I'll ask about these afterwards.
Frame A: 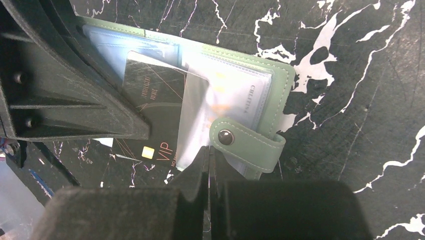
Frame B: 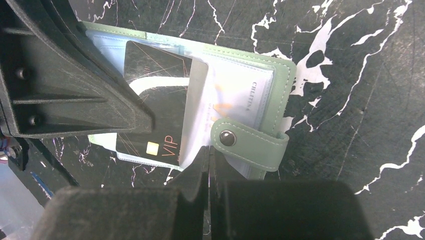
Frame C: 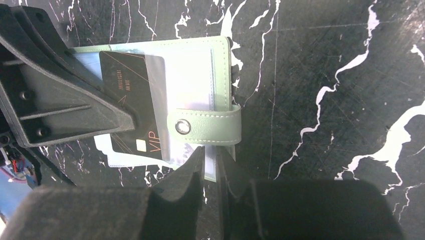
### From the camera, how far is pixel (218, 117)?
12.9 cm.

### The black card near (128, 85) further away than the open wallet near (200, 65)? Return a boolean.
True

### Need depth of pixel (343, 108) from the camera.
10.8 cm.

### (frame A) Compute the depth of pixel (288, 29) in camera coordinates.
11.2 cm.

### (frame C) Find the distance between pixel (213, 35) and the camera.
12.7 cm.

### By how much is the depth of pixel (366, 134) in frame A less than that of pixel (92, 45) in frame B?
4.0 cm.

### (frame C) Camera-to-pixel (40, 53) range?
15.4 cm.

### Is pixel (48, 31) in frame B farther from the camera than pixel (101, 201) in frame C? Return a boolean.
True

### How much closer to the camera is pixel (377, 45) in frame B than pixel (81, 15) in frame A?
8.5 cm.

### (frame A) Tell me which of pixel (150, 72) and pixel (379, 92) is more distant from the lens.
Pixel (150, 72).

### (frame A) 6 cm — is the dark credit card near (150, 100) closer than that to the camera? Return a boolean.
False

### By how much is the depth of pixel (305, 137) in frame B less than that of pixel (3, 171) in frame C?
37.4 cm.

